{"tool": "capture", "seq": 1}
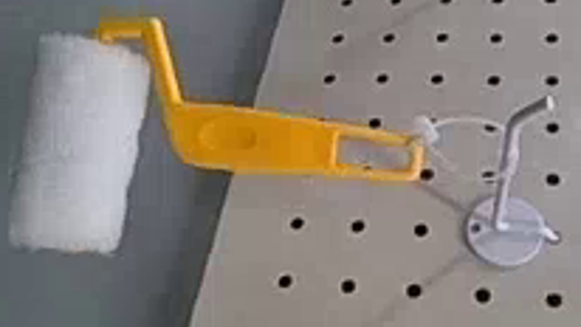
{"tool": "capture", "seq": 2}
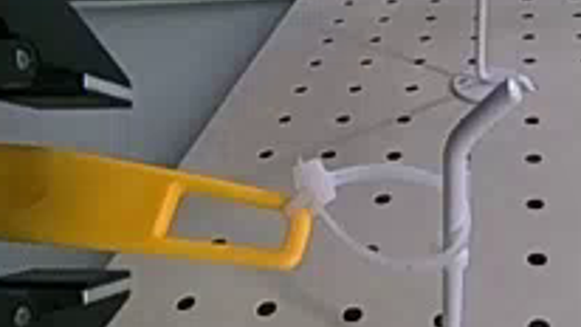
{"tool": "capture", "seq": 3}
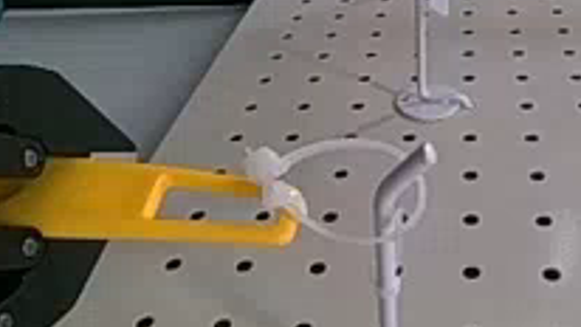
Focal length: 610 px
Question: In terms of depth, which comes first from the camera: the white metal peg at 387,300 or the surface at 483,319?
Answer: The white metal peg at 387,300.

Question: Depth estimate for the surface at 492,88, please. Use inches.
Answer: About 12.4 inches.

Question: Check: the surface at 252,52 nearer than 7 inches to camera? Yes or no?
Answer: No.

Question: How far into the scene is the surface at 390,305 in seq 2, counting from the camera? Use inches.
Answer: Maybe 7.6 inches.

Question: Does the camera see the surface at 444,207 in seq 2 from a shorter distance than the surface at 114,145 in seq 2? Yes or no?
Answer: Yes.

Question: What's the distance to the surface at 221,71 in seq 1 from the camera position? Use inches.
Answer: About 15.6 inches.

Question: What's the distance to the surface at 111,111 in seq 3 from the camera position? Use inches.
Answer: The camera is 16.4 inches from the surface at 111,111 in seq 3.

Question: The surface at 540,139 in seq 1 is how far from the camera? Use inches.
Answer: I'd estimate 10.9 inches.

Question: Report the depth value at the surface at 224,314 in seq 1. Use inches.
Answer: 10.7 inches.

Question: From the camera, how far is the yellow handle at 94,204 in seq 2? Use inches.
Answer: Somewhere near 4.9 inches.

